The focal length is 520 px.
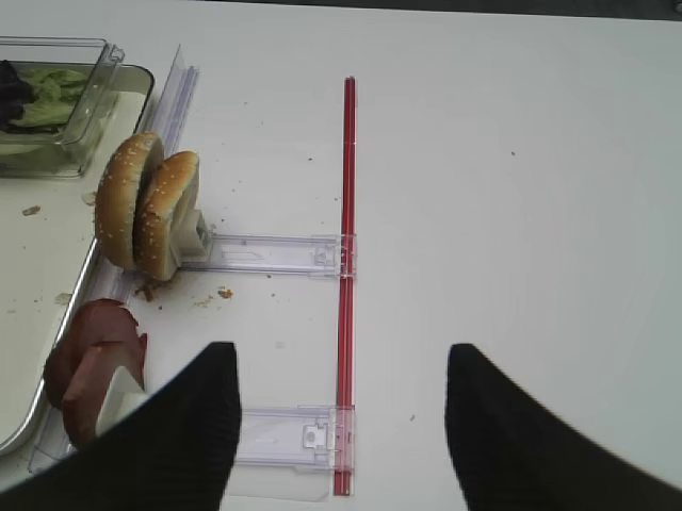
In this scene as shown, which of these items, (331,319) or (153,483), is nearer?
(153,483)

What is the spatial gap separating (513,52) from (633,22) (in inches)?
6.76

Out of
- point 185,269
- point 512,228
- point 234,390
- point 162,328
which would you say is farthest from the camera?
point 512,228

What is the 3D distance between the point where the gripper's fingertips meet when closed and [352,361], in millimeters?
243

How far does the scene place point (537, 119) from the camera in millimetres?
516

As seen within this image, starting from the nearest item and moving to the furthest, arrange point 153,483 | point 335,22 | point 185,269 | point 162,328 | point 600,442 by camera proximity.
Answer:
point 153,483
point 600,442
point 162,328
point 185,269
point 335,22

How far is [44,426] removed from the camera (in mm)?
323

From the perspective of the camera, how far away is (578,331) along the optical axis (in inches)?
14.83

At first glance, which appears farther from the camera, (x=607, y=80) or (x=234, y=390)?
(x=607, y=80)

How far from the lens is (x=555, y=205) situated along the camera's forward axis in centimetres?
44.9

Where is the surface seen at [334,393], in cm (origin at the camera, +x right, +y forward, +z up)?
(-0.7, 34.3, -10.2)

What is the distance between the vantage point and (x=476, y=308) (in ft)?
1.265

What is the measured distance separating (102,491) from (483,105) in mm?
519

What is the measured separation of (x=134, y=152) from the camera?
324mm

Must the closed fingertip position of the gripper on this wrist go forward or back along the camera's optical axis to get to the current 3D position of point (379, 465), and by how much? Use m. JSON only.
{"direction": "forward", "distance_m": 0.199}

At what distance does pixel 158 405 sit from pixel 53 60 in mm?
522

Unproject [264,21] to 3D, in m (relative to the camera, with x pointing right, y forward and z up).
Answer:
(-0.091, 0.602, 0.250)

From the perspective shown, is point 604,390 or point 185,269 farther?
point 185,269

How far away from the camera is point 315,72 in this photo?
549 mm

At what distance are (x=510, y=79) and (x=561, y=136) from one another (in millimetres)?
93

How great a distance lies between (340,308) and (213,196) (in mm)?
152

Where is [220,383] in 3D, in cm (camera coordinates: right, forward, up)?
(-2.4, 10.1, -2.8)

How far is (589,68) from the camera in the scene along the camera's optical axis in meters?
0.570

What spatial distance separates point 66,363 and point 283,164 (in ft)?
0.799

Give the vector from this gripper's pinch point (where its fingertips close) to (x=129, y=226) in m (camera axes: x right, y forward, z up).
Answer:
(-0.131, 0.200, 0.041)

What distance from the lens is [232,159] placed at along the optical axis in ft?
1.539

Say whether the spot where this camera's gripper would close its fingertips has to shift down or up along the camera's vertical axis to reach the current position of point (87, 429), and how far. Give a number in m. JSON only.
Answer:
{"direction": "down", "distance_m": 0.066}
